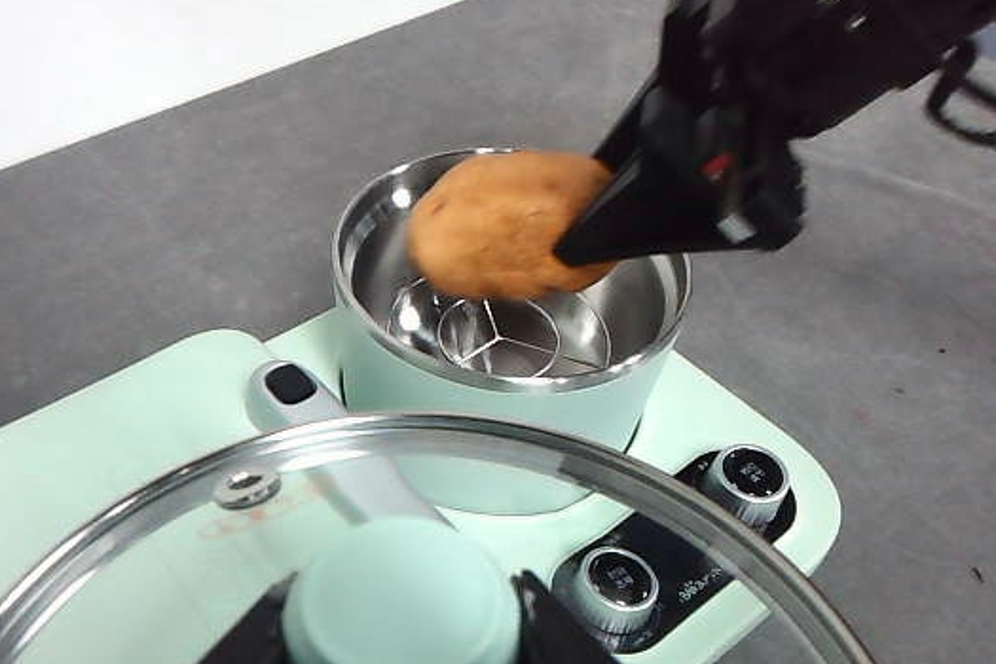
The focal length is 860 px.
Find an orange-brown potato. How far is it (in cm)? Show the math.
Pixel: (484, 232)
Opposite edges: (507, 155), (512, 297)
Size in the image = √((512 - 507)² + (297 - 155)²) = 142 px
Physical size ≈ 6.1 cm
Distance from the camera = focal length · physical size / size in the image = 860 · 6.1 / 142 = 36.9 cm
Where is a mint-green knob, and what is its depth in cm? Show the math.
Pixel: (399, 615)
Opposite edges: (285, 627), (515, 653)
Size in the image = √((515 - 285)² + (653 - 627)²) = 231 px
Physical size ≈ 2.7 cm
Distance from the camera = focal length · physical size / size in the image = 860 · 2.7 / 231 = 10.1 cm
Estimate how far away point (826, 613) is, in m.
0.152
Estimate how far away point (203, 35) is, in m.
0.688
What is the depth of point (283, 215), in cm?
61.6
